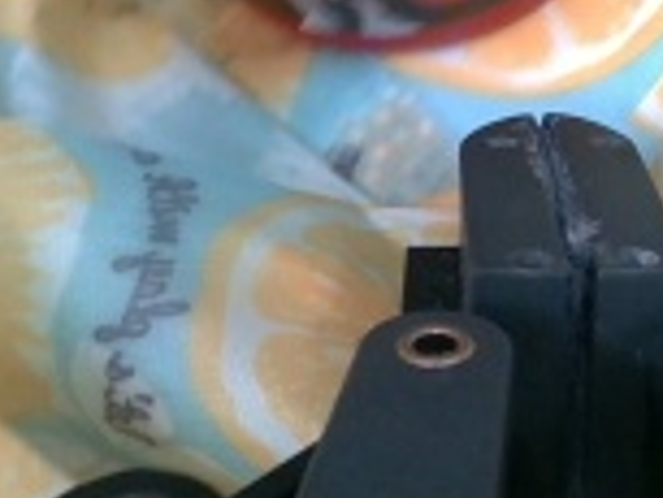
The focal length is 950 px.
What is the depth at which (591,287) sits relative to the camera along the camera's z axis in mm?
77

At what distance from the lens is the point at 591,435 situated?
3.11 inches

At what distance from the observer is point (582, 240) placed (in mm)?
81

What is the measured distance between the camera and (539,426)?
8.0 centimetres

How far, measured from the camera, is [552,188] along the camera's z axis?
0.09 metres

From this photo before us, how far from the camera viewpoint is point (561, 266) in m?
0.08

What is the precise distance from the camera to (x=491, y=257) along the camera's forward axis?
0.260 ft

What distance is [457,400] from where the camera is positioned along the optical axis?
66mm

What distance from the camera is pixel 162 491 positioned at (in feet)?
0.21
